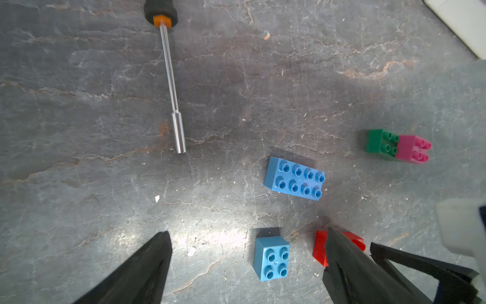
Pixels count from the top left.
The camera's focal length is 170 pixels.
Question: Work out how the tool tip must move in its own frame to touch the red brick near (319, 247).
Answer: 9.1 cm to the right, then 10.9 cm down, then 7.4 cm forward

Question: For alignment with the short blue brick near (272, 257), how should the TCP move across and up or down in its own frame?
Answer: 2.7 cm to the right, then 8.2 cm down

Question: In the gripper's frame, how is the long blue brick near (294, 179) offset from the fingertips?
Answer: 5.2 cm to the right, then 2.1 cm down, then 8.4 cm forward

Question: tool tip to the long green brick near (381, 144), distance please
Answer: 23.6 cm

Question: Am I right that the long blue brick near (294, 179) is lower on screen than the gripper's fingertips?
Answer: no

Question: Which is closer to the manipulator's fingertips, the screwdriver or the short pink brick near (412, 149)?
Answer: the screwdriver

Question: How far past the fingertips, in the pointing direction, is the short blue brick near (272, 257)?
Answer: 4.4 cm

